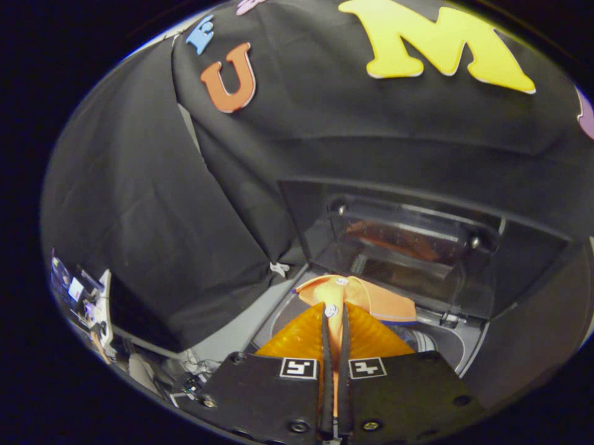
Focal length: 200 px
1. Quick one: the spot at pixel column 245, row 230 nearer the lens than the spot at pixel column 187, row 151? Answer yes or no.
No.
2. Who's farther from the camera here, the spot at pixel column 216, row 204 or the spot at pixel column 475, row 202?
The spot at pixel column 216, row 204.
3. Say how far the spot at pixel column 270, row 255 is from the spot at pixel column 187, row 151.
0.829 meters.
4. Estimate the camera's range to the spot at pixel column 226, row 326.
1.201 meters.
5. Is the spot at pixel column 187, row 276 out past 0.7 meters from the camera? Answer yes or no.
Yes.
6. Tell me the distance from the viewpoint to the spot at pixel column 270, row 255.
1.203 meters.
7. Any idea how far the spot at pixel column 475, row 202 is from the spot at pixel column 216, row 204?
1.053 meters.
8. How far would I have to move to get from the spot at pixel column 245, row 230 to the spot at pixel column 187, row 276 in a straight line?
0.484 meters.
